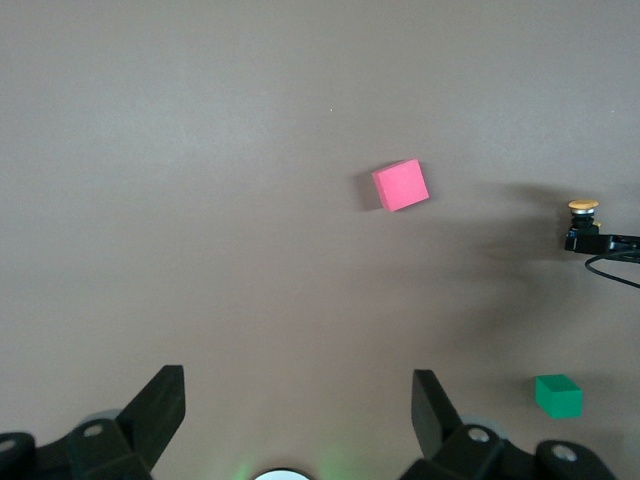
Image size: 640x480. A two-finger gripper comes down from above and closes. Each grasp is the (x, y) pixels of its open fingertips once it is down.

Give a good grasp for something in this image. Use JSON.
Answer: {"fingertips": [[373, 194], [424, 174]]}

